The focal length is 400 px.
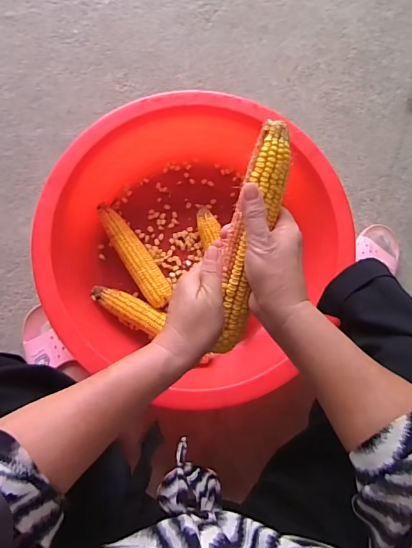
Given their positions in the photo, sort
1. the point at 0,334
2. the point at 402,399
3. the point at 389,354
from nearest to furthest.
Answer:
the point at 402,399
the point at 389,354
the point at 0,334

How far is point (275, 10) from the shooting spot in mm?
852

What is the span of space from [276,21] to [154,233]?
1.796ft

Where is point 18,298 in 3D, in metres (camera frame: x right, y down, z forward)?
(-0.360, 0.045, 0.771)

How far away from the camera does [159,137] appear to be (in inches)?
30.08

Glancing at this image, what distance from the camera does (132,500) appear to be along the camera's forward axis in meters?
0.456

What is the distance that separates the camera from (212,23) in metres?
0.840

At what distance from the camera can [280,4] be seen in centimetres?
85.3

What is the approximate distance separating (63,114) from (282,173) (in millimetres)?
620

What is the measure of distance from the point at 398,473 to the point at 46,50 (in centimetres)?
94.9

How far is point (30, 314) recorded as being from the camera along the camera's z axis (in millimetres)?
746

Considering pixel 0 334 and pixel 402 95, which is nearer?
pixel 0 334

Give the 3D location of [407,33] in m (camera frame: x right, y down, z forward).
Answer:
(0.455, -0.544, 0.862)

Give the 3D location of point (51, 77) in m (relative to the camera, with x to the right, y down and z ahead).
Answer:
(-0.324, -0.415, 0.820)

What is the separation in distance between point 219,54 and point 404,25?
1.411 feet

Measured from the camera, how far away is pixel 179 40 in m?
0.842

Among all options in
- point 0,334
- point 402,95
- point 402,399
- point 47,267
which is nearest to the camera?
point 402,399

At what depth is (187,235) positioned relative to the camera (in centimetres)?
78.3

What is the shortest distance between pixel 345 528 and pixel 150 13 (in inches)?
38.27

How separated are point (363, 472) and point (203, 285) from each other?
201 millimetres

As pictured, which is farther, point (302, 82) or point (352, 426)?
point (302, 82)

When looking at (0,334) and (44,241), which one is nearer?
(44,241)

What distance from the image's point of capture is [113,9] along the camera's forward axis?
0.847m
